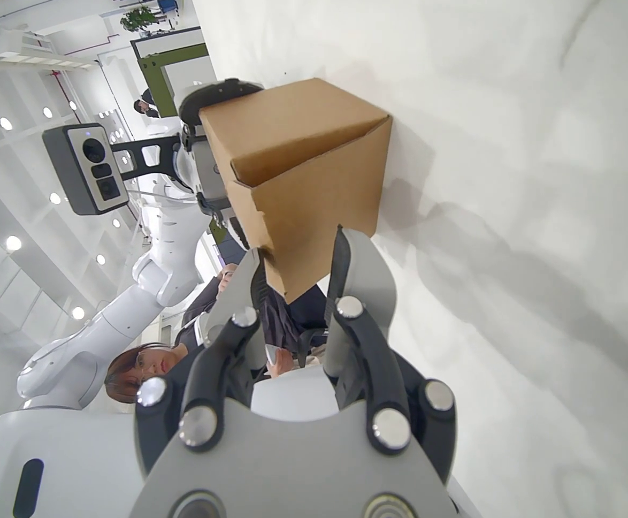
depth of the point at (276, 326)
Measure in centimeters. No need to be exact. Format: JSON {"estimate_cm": 88}
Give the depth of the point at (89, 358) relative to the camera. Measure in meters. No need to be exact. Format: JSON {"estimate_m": 0.47}
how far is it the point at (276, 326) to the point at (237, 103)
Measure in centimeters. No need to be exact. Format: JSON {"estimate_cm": 81}
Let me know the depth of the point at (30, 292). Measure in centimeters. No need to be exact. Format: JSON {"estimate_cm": 359}
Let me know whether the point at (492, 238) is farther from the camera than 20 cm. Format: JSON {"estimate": false}
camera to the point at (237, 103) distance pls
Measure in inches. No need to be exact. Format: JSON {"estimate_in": 5}
